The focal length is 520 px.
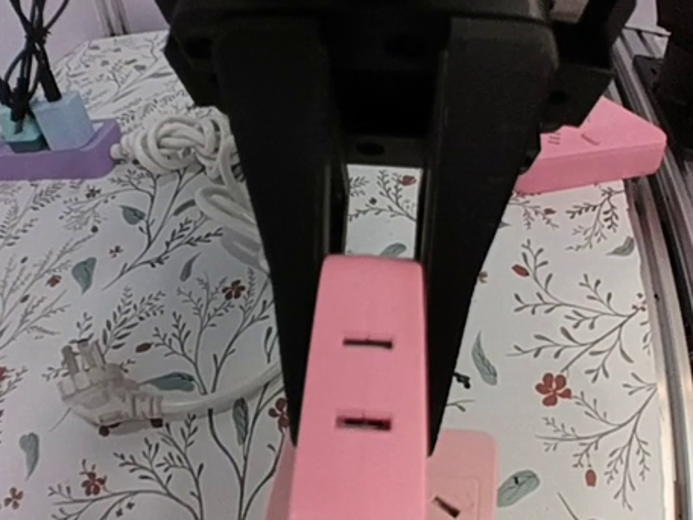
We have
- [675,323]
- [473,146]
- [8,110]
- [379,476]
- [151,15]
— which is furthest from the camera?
[151,15]

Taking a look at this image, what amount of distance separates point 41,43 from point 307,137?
376mm

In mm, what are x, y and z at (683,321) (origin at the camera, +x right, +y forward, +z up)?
(205, 269, -35)

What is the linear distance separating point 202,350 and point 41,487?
4.56 inches

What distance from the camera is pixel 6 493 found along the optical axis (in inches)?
8.34

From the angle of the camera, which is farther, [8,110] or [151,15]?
[151,15]

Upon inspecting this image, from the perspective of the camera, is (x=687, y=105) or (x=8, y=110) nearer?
(x=8, y=110)

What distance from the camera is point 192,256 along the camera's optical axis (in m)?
0.323

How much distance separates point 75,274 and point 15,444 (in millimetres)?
128

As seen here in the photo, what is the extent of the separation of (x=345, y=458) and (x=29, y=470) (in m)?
0.247

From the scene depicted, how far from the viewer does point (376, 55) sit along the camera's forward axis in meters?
0.094

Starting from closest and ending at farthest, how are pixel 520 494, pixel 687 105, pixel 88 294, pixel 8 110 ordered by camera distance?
1. pixel 520 494
2. pixel 88 294
3. pixel 8 110
4. pixel 687 105

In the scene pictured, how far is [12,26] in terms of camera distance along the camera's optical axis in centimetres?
55.2

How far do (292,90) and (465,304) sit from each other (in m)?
0.047

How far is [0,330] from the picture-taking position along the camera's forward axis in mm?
292

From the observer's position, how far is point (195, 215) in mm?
352

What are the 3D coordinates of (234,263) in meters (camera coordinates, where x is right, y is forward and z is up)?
(-0.069, 0.314, -0.002)

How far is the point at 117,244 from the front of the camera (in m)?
0.339

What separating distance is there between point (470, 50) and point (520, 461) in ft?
0.622

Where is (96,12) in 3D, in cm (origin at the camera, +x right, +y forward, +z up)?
(-39.8, 70.3, 39.9)

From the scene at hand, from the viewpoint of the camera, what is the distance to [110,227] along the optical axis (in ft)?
1.162

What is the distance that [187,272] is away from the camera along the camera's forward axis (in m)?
0.312

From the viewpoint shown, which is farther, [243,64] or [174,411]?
[174,411]
